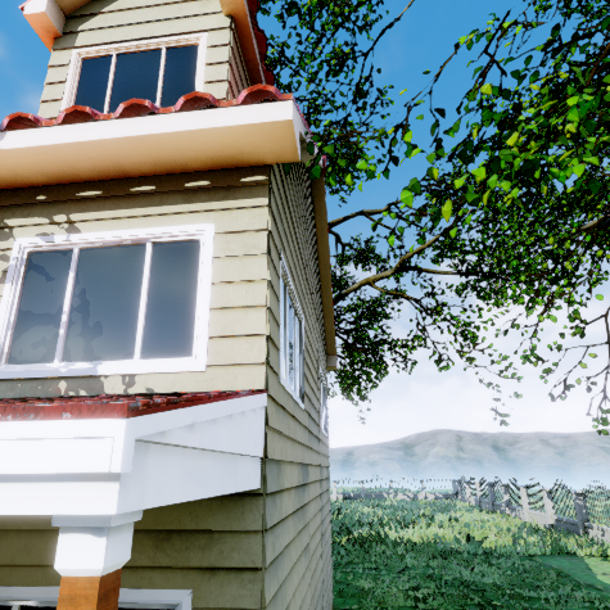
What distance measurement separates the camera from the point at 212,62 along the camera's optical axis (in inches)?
183

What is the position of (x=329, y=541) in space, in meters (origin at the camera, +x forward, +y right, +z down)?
(8.96, 0.56, 5.48)

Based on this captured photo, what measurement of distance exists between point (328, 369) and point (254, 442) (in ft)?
29.6

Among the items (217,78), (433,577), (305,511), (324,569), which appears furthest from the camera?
(433,577)

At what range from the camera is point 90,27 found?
201 inches

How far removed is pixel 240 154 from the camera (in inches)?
156

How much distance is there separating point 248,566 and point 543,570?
586 inches

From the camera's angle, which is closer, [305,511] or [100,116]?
[100,116]

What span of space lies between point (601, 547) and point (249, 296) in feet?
62.8

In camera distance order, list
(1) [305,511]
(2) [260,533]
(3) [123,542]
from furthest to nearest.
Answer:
(1) [305,511]
(2) [260,533]
(3) [123,542]

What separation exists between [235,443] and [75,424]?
1242 millimetres

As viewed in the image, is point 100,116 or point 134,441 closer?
point 134,441

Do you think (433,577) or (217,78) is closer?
(217,78)

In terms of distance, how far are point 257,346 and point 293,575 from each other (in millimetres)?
2474

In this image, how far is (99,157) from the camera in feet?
13.0

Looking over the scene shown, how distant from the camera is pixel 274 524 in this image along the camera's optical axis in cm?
319

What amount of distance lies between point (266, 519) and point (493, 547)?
60.0 feet

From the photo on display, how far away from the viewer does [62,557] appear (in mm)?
1222

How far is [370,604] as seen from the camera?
9572 millimetres

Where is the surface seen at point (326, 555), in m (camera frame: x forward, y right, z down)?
(8.13, 0.45, 5.29)

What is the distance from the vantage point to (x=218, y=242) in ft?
12.5

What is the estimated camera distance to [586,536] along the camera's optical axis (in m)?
16.5

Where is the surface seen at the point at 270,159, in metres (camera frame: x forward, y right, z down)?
(4.03, -0.33, -1.33)
